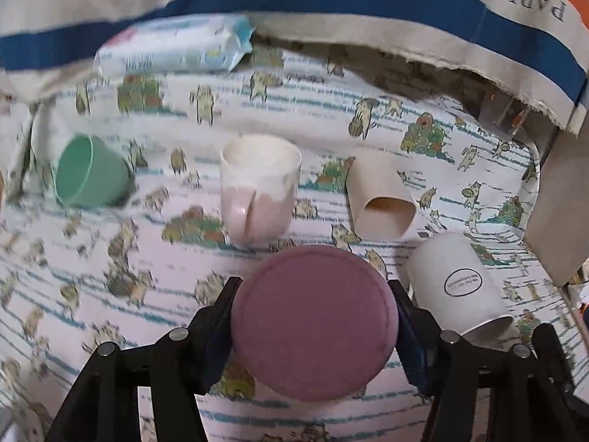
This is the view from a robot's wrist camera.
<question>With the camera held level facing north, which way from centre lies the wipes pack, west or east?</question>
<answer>west</answer>
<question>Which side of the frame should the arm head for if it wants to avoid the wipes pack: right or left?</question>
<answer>right</answer>
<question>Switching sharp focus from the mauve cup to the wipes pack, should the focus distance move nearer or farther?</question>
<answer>farther</answer>
